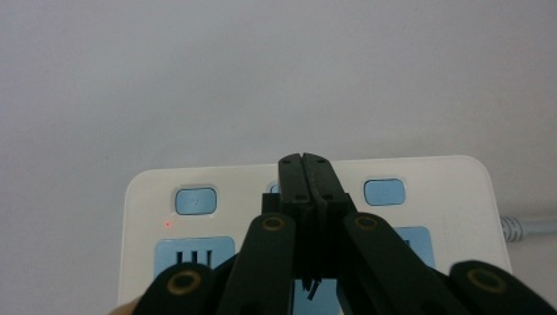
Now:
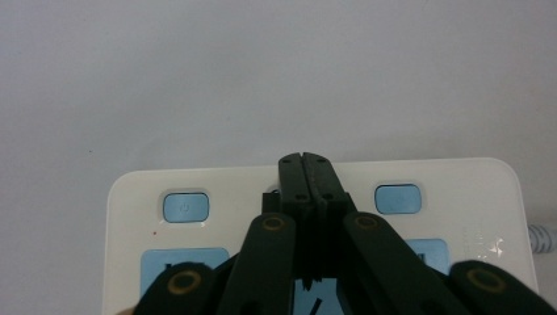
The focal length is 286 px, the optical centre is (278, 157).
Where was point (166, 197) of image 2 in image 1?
[178, 192]
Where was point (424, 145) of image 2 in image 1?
[408, 148]
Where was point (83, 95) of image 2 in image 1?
[100, 106]
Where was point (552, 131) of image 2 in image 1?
[520, 136]
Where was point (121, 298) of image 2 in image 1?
[136, 284]
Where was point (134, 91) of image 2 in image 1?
[147, 102]
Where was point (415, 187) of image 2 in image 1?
[400, 181]
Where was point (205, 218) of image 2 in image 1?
[213, 210]
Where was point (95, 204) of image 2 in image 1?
[109, 204]
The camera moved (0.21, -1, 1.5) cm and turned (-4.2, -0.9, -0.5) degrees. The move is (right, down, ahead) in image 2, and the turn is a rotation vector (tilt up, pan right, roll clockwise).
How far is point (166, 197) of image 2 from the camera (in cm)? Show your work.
In image 1: (178, 192)
Lens distortion: small
With the camera's turn undone = (178, 192) rotated by (4.2, 0.9, 0.5) degrees = (183, 170)
Shift in y = 170 - 197 = -27 px
Pixels from centre = 170 - 157 = 13 px
Depth = (focal length * move down - pixels from centre * move ahead) / shift = (286 * (-1) - 13 * 1.5) / (-27) = (-286 - 19.5) / (-27) = -305.5 / (-27) = 11.3 cm
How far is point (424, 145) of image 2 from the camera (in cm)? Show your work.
In image 1: (408, 148)
Lens distortion: small
With the camera's turn undone = (408, 148) rotated by (4.2, 0.9, 0.5) degrees = (414, 128)
Shift in y = 128 - 145 = -17 px
Pixels from centre = 128 - 157 = -29 px
Depth = (focal length * move down - pixels from centre * move ahead) / shift = (286 * (-1) - (-29) * 1.5) / (-17) = (-286 - (-43.5)) / (-17) = -242.5 / (-17) = 14.3 cm
